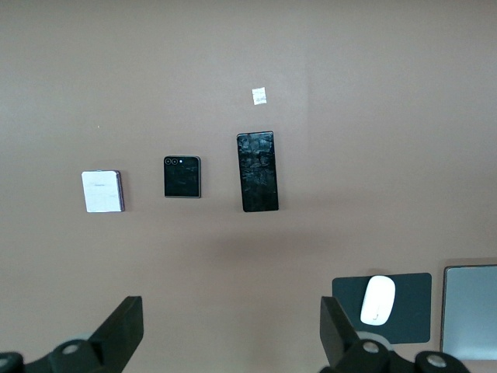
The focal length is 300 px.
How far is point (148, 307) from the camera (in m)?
0.669
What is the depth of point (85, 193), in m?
0.619
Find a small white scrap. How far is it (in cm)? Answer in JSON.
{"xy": [260, 96], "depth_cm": 57.6}
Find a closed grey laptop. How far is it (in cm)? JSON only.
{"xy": [470, 311], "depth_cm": 62.9}
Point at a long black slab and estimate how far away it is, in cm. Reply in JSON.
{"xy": [258, 172], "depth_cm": 59.6}
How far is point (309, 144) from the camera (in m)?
0.588
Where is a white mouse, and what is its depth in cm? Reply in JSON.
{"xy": [378, 300], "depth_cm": 62.2}
